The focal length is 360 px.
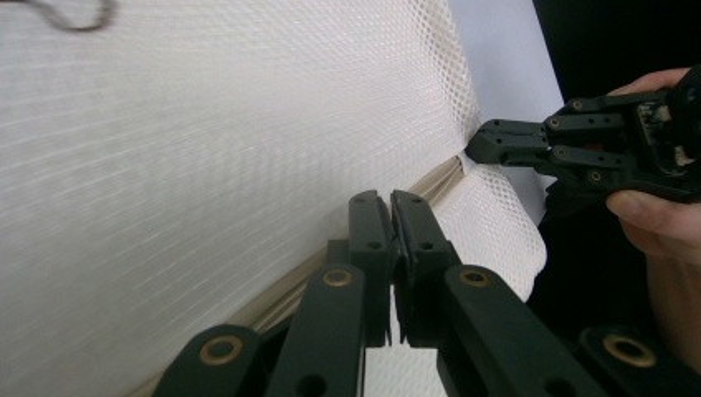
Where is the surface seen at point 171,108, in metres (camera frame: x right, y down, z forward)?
(-0.054, -0.027, 0.106)

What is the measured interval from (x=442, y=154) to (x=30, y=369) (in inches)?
7.45

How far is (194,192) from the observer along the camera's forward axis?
4.23 inches

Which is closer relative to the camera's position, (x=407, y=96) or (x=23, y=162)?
(x=23, y=162)

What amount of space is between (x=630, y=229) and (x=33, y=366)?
0.298 m

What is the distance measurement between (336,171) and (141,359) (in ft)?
0.300

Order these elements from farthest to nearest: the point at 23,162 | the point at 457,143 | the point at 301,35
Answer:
1. the point at 457,143
2. the point at 301,35
3. the point at 23,162

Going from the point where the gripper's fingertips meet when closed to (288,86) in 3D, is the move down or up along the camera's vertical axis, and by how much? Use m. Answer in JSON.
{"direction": "up", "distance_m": 0.050}

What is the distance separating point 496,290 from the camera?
2.55 inches

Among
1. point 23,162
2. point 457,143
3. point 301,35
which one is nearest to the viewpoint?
point 23,162

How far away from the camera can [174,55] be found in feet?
0.356

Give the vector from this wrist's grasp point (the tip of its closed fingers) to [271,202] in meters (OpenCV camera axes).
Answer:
(-0.037, -0.006, 0.012)

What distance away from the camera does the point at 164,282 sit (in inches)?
3.85

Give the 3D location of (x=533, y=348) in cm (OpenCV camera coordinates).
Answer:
(2.7, 2.2, 5.2)

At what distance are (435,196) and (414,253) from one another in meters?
0.125

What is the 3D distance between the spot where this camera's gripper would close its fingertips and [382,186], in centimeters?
5.6

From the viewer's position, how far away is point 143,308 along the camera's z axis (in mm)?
93

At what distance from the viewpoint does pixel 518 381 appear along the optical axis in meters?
0.047

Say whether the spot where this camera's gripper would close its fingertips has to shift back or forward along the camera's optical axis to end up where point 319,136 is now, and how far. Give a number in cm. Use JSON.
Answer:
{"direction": "forward", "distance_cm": 3.2}

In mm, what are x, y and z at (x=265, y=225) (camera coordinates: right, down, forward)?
(-29, 9, 122)

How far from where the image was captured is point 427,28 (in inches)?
8.43

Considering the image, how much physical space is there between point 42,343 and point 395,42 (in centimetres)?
18.7

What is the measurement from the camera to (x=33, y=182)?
8.2 centimetres

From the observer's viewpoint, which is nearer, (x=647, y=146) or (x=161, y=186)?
(x=161, y=186)

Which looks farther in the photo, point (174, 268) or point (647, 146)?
point (647, 146)

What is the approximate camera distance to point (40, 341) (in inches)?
3.10
